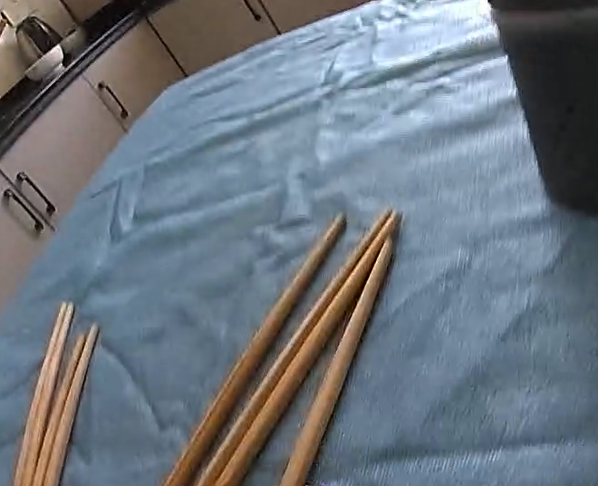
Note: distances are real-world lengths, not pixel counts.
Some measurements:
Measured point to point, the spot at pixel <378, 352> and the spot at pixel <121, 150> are 47 cm apart.
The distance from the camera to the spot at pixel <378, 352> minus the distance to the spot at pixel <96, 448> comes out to -4 cm.
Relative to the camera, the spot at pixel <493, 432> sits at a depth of 16 cm.
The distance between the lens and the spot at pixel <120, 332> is 32 cm.
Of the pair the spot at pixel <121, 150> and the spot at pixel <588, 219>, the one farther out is the spot at pixel <121, 150>.
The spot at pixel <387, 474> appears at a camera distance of 17 cm.
